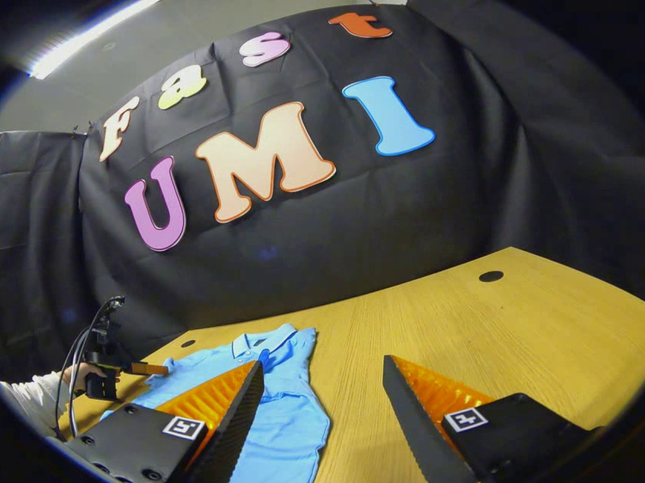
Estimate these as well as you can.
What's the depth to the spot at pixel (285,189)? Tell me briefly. 0.623 m.
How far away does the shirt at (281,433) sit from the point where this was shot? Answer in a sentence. It's roughly 0.192 m from the lens.
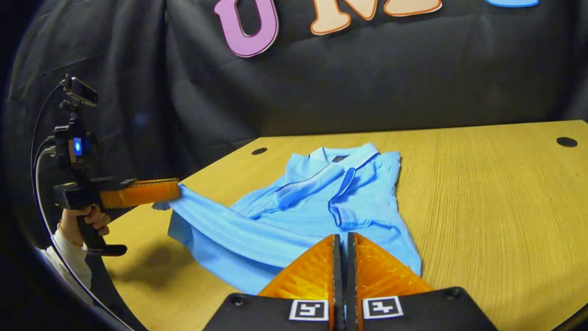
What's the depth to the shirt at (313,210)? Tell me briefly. 0.353 m.
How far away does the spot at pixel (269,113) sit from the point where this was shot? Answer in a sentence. It's roughly 0.758 m from the lens.
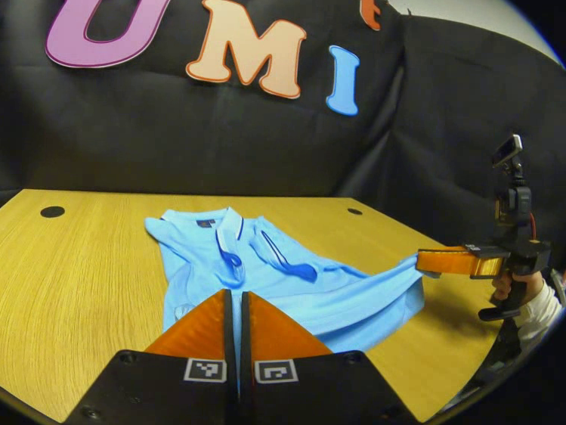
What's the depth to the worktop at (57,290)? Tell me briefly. 0.179 m.
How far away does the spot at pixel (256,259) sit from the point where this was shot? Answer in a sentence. It's roughly 0.380 m from the lens.
